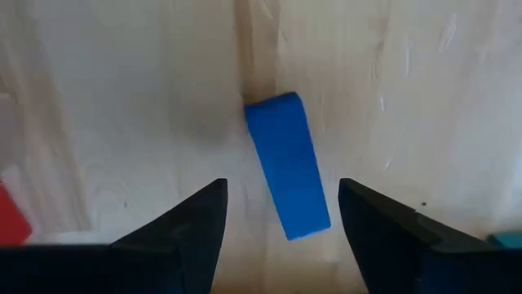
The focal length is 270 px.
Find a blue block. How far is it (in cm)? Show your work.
Pixel: (287, 166)
Edges: (264, 174), (315, 158)
Span in the image = √((315 - 264)² + (174 - 158)²) = 53 px
Real span ≈ 2.5 cm
Distance = focal length · real span / span in the image = 270 · 2.5 / 53 = 12.7 cm
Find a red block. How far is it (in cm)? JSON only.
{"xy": [12, 216], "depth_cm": 12.8}
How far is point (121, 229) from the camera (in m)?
0.14
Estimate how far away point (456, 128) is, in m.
0.14
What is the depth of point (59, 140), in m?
0.12
